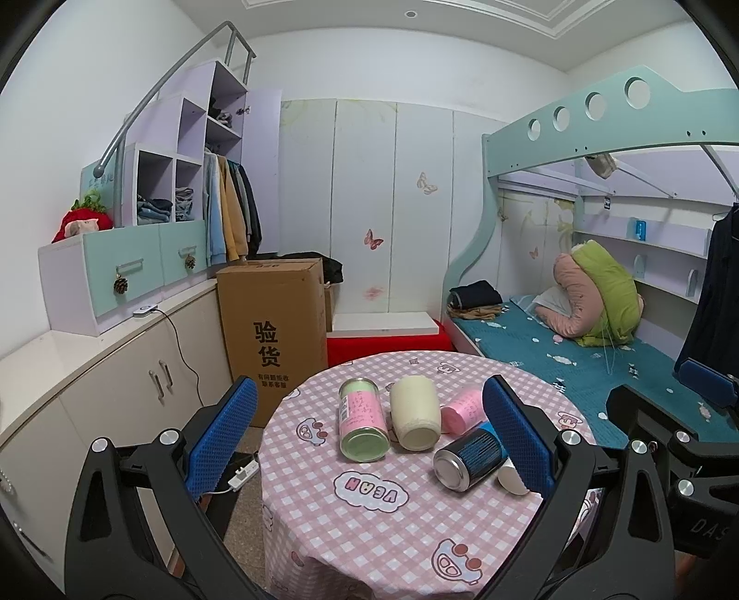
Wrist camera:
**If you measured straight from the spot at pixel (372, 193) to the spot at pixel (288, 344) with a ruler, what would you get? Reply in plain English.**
Roughly 108.1 centimetres in a straight line.

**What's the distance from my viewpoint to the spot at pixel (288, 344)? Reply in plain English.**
I'd say 118.6 centimetres.

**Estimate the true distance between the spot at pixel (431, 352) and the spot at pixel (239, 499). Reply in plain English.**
97.6 centimetres or so.

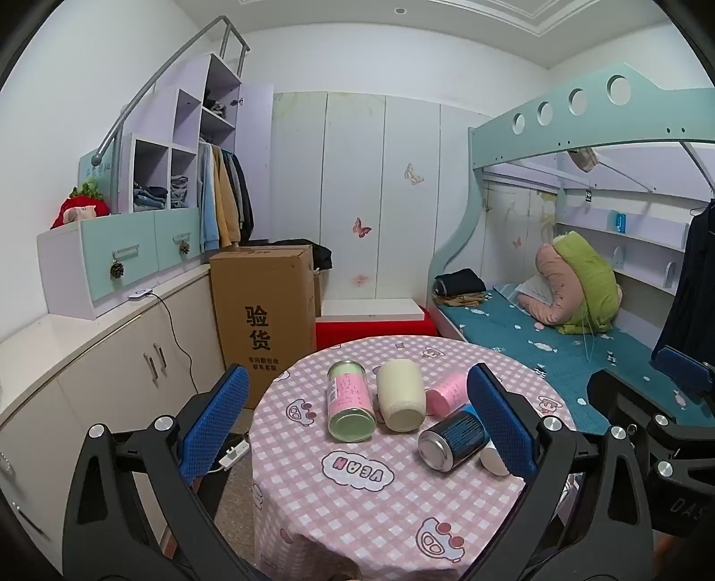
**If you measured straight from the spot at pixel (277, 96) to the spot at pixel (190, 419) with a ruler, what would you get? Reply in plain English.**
Roughly 202.5 centimetres in a straight line.

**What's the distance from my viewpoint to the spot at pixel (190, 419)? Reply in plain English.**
I'd say 6.9 centimetres.

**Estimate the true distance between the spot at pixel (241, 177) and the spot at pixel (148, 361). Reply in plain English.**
122.6 centimetres or so.

